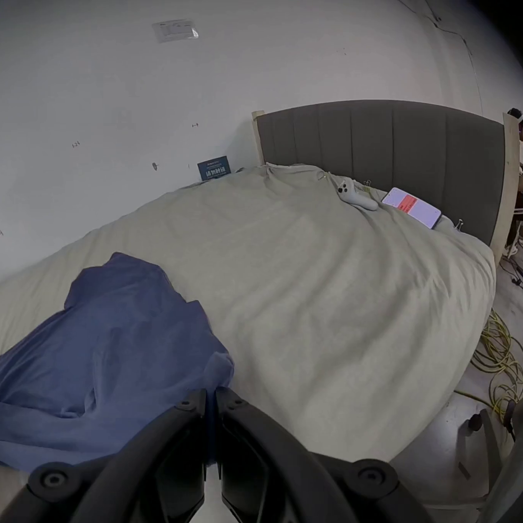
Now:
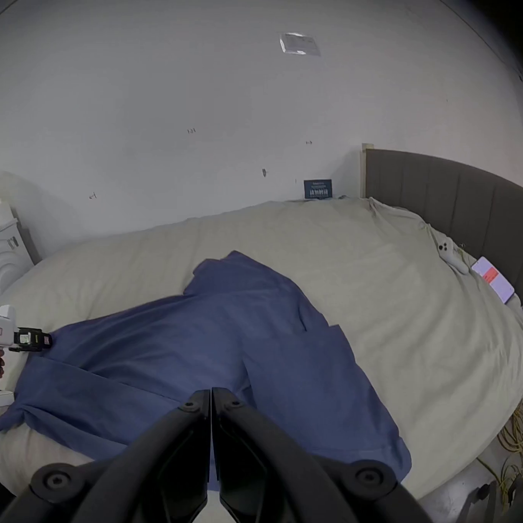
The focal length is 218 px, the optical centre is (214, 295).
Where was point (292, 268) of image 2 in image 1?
[166, 255]
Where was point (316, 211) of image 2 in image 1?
[209, 190]
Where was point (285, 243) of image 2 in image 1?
[167, 230]
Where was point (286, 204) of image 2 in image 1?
[179, 192]
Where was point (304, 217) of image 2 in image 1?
[194, 200]
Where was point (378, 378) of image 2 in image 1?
[249, 351]
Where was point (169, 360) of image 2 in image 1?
[49, 377]
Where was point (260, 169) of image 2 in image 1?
[150, 164]
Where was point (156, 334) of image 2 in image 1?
[41, 354]
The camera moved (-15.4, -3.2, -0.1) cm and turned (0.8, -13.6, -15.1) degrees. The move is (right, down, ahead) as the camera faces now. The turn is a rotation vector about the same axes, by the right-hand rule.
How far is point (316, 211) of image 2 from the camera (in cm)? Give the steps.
Same point in image 1: (209, 190)
Lens distortion: too large to triangulate
Depth by eye ≈ 83.0 cm
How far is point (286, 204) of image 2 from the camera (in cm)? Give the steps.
Same point in image 1: (179, 192)
Lens distortion: too large to triangulate
Depth by eye ≈ 100.0 cm
